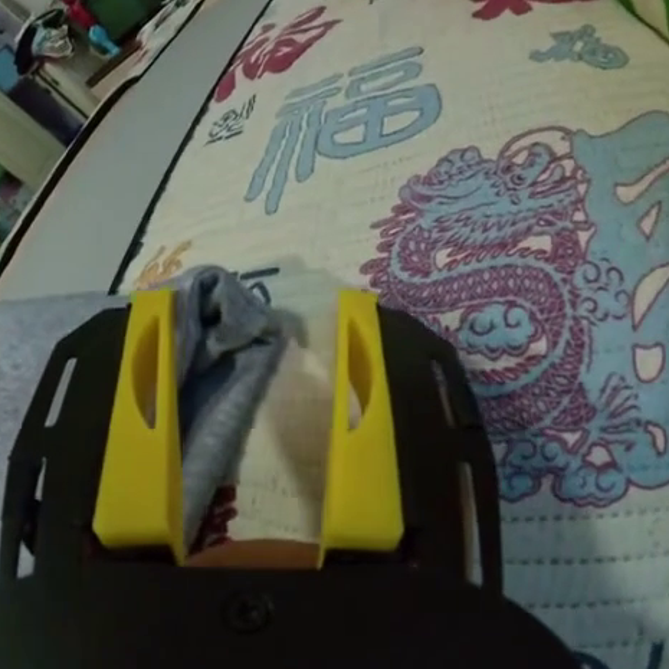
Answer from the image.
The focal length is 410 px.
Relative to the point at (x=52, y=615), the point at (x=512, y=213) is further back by 0.21 metres.
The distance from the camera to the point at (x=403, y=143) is 0.33 metres.
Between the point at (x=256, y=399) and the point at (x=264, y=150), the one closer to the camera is the point at (x=256, y=399).
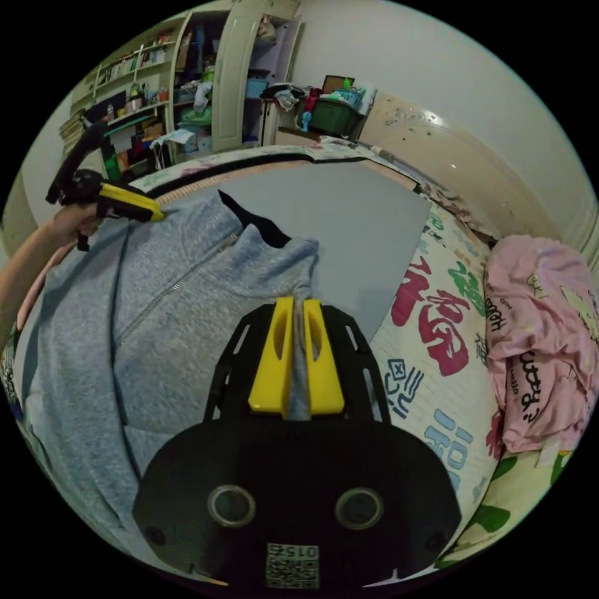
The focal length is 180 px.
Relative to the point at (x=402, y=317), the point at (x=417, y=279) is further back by 0.08 metres.
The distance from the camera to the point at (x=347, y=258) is 0.38 metres.
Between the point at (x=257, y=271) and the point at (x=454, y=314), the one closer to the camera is the point at (x=257, y=271).
